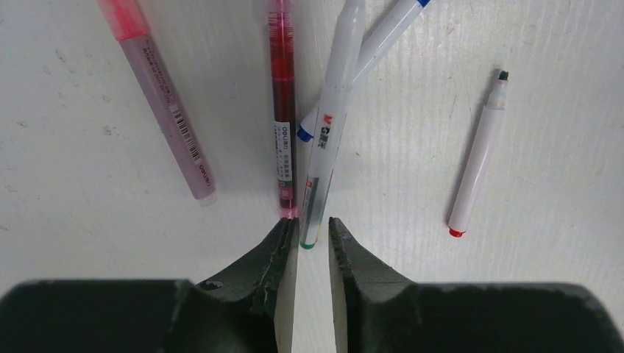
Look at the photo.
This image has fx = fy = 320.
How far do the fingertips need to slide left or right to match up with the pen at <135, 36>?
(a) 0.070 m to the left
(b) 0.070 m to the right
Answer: (a) 0.070 m to the left
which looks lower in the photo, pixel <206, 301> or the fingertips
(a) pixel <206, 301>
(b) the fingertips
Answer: (a) pixel <206, 301>
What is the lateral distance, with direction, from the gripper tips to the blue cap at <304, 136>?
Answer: 0.004 m to the left.
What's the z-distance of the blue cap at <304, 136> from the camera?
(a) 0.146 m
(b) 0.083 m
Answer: (a) 0.146 m
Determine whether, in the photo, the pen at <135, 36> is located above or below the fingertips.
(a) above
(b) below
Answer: (a) above
